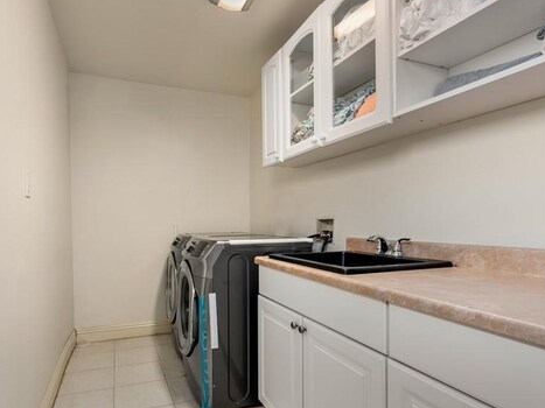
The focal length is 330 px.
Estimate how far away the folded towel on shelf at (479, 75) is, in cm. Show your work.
Edge pixels: (434, 92), (539, 51)
Actual size ≈ 40.4 cm
Size in the image = √((539 - 434)² + (92 - 51)²) = 113 px
Depth = focal length × actual size / size in the image = 330 × 40.4 / 113 = 118.0 cm
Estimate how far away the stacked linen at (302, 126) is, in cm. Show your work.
Edge pixels: (312, 107), (292, 144)
Actual size ≈ 25.5 cm
Size in the image = √((312 - 292)² + (144 - 107)²) = 42 px
Depth = focal length × actual size / size in the image = 330 × 25.5 / 42 = 200.4 cm
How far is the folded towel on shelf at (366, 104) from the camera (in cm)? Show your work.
Edge pixels: (374, 92), (356, 118)
Actual size ≈ 14.5 cm
Size in the image = √((374 - 356)² + (118 - 92)²) = 32 px
Depth = focal length × actual size / size in the image = 330 × 14.5 / 32 = 149.5 cm
